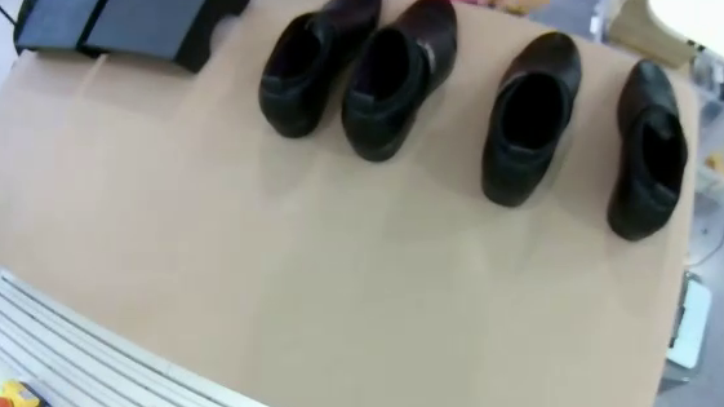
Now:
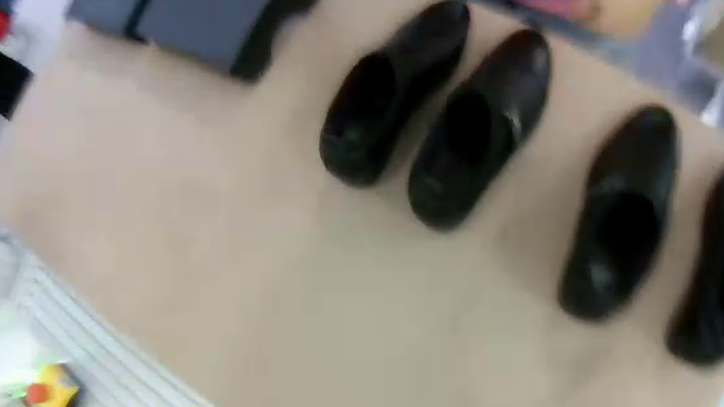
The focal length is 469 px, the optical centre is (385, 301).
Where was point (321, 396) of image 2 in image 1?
[282, 330]
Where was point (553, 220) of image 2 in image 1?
[478, 138]
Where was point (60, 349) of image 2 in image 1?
[18, 368]
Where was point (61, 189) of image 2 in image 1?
[18, 195]
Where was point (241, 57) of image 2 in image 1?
[185, 45]
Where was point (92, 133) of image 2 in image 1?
[47, 141]
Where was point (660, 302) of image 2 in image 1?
[594, 195]
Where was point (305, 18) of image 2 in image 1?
[238, 17]
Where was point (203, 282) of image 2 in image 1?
[158, 246]
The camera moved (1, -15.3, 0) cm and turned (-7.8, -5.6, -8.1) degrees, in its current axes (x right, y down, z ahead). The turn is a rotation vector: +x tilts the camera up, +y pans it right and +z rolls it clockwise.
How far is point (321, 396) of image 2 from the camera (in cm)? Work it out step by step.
In image 1: (282, 330)
Lens distortion: small
Without the rotation = (282, 330) rotated by (7.8, 5.6, 8.1) degrees = (330, 255)
Shift in y = 255 − 396 = -141 px
Pixels from centre = 255 − 301 = -46 px
Depth = (focal length × move down − pixels from centre × move ahead) ÷ shift = (469 × (-15.3) − (-46) × 0) ÷ (-141) = (-7175.7 − 0) ÷ (-141) = -7175.7 ÷ (-141) = 50.9 cm
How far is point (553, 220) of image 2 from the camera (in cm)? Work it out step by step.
In image 1: (478, 138)
Lens distortion: too large to triangulate
Estimated depth ≈ 48.1 cm
